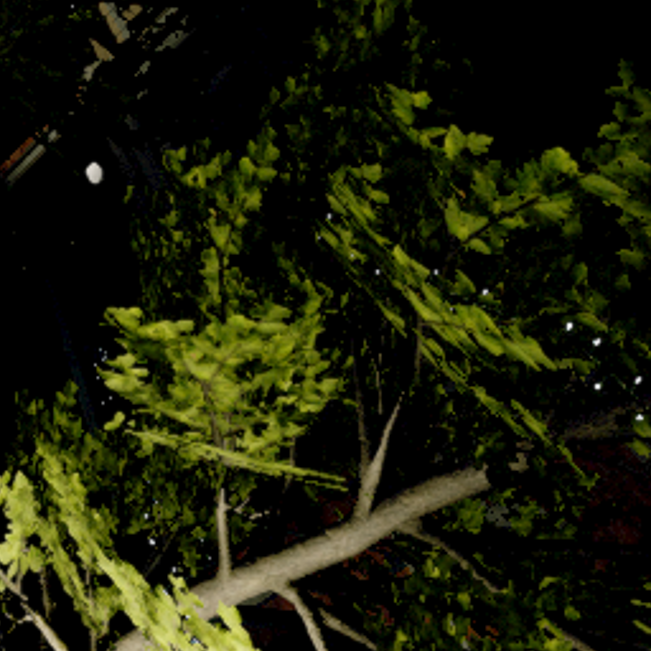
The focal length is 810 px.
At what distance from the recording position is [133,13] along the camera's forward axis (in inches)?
547

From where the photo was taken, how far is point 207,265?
4.75 meters

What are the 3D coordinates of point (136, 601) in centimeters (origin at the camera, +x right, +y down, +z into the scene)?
(-119, 166, 502)

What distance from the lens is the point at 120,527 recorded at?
279 inches

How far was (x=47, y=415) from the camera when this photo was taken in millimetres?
6530

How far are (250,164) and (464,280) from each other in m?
1.50

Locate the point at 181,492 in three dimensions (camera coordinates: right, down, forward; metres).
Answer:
(-0.90, 0.98, 4.92)

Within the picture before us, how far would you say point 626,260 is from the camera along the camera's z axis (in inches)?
162

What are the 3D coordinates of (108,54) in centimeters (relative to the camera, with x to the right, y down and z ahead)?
(-429, -538, 1511)

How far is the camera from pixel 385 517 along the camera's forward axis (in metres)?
5.50

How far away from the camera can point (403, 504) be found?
5456 millimetres

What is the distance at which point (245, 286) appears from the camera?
15.6 ft

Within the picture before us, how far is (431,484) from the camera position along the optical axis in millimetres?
5387
